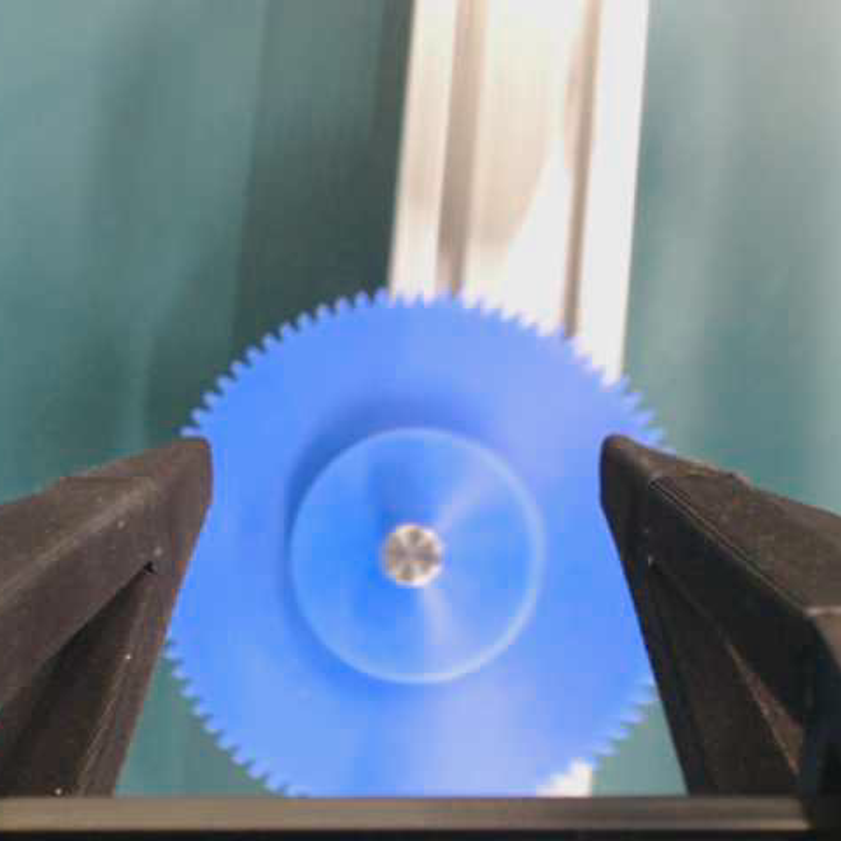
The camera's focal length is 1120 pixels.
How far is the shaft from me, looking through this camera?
20.1cm.

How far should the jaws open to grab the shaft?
Maybe 1.1cm.

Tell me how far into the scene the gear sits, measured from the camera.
About 22.3cm from the camera.

